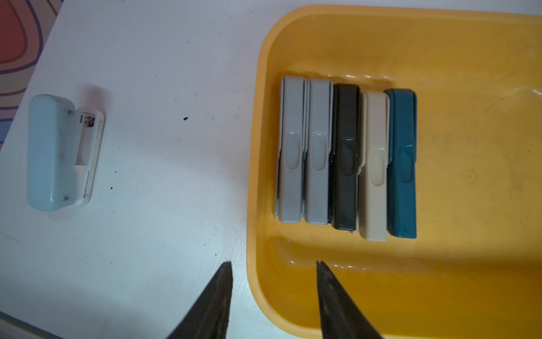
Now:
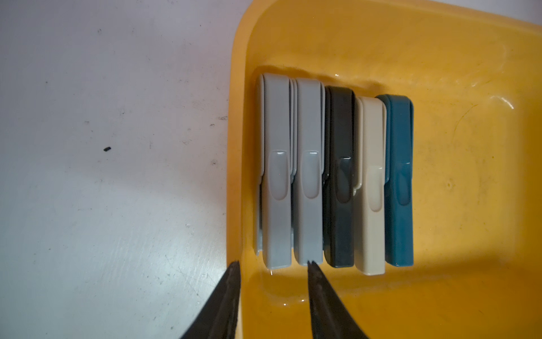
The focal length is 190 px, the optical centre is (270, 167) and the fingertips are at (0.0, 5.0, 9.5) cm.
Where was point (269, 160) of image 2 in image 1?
[285, 138]
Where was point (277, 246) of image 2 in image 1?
[289, 205]
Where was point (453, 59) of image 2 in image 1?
[461, 53]
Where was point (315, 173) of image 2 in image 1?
[322, 151]
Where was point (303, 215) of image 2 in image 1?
[311, 183]
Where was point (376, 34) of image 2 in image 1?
[377, 37]
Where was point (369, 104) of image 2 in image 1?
[372, 96]
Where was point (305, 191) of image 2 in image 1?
[313, 164]
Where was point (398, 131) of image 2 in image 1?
[401, 117]
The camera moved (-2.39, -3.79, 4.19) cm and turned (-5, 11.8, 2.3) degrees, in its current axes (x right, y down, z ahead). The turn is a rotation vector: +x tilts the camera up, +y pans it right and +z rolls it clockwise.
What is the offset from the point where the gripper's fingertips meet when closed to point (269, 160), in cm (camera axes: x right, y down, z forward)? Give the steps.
Same point in image 1: (285, 138)
Lens distortion: small
Without the rotation = (285, 138) rotated by (5, -11.8, -2.3) degrees = (244, 121)
Disparity in y = 121 - 160 = -39 px
Pixels from centre = 121 - 167 = -46 px
Depth = (focal length * move down - pixels from centre * move ahead) / disparity = (190 * (-3.79) - (-46) * 4.19) / (-39) = (-720.1 - (-192.74)) / (-39) = -527.36 / (-39) = 13.5 cm
Right of the camera = (x - centre x) * depth / focal length = (269 - 270) * 13.5 / 190 = -0.1 cm
Down from the camera = (y - centre y) * depth / focal length = (160 - 167) * 13.5 / 190 = -0.5 cm
From the fingertips = (right, down, depth) - fingertips = (-0.1, -0.5, 13.5) - (0.0, 5.0, 9.5) = (-0.1, -5.5, 4.0) cm
Would closing now pinch that exact spot? no
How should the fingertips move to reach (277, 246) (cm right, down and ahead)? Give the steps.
Same point in image 1: (289, 205)
Lens distortion: small
Without the rotation = (289, 205) rotated by (5, -11.8, -2.3) degrees = (251, 188)
Disparity in y = 188 - 246 = -58 px
Pixels from centre = 188 - 167 = 21 px
Depth = (focal length * move down - pixels from centre * move ahead) / disparity = (190 * (-3.79) - 21 * 4.19) / (-58) = (-720.1 - 87.99) / (-58) = -808.09 / (-58) = 13.9 cm
Right of the camera ≈ 0.5 cm
Down from the camera ≈ 5.4 cm
From the fingertips = (right, down, depth) - fingertips = (0.5, 5.4, 13.9) - (0.0, 5.0, 9.5) = (0.5, 0.4, 4.4) cm
Would closing now pinch that exact spot? no
